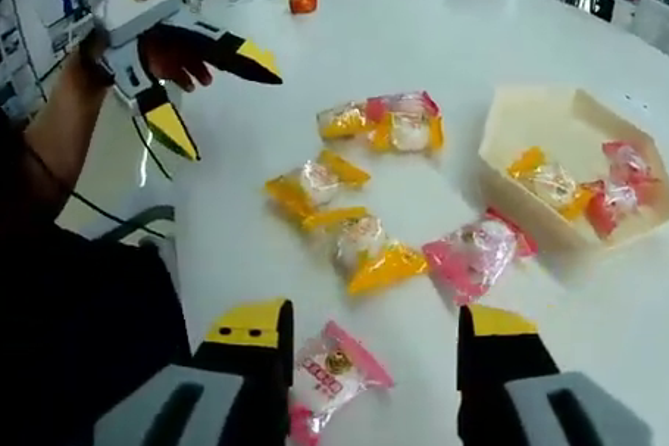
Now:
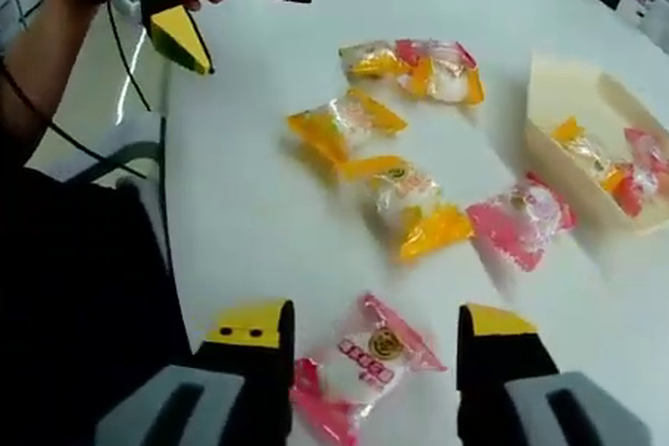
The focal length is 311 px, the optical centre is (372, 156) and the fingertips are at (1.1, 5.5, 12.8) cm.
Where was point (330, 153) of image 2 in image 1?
[300, 210]
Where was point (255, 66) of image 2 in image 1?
[241, 140]
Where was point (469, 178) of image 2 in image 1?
[428, 219]
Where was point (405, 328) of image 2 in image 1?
[358, 349]
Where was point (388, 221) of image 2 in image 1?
[346, 262]
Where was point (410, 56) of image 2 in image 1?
[380, 112]
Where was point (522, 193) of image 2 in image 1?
[472, 229]
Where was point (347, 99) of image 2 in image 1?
[317, 161]
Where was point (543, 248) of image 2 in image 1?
[492, 278]
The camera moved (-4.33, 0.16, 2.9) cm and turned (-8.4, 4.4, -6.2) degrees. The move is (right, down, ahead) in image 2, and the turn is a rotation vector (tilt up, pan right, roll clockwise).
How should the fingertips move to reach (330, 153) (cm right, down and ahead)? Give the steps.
In image 1: (300, 210)
Lens distortion: small
With the camera's turn undone = (300, 210) rotated by (8.4, -4.4, 6.2) degrees = (272, 155)
Disparity in x = 272 - 330 = -58 px
Pixels from centre = 272 - 372 = -100 px
Depth = (focal length * move right - pixels from centre * move ahead) / disparity = (311 * (-4.33) - (-100) * 2.9) / (-58) = (-1346.63 - (-290)) / (-58) = -1056.63 / (-58) = 18.2 cm
Right of the camera = (x - centre x) * depth / focal length = (330 - 372) * 18.2 / 311 = -2.5 cm
Down from the camera = (y - centre y) * depth / focal length = (153 - 156) * 18.2 / 311 = -0.2 cm
Offset = (right, down, depth) - fingertips = (-2.5, -0.2, 18.2) - (1.1, 5.5, 12.8) = (-3.6, -5.7, 5.4) cm
Is that point where the fingertips would close? no
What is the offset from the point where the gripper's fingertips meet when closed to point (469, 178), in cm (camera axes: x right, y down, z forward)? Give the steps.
In image 1: (428, 219)
Lens distortion: small
With the camera's turn undone = (428, 219) rotated by (8.4, -4.4, 6.2) degrees = (398, 176)
Disparity in x = 398 - 469 = -71 px
Pixels from centre = 398 - 372 = 26 px
Depth = (focal length * move right - pixels from centre * move ahead) / disparity = (311 * (-4.33) - 26 * 2.9) / (-71) = (-1346.63 - 75.4) / (-71) = -1422.03 / (-71) = 20.0 cm
Right of the camera ~ 6.5 cm
Down from the camera ~ 1.5 cm
Offset = (right, down, depth) - fingertips = (6.5, 1.5, 20.0) - (1.1, 5.5, 12.8) = (5.4, -4.0, 7.2) cm
Is that point where the fingertips would close? no
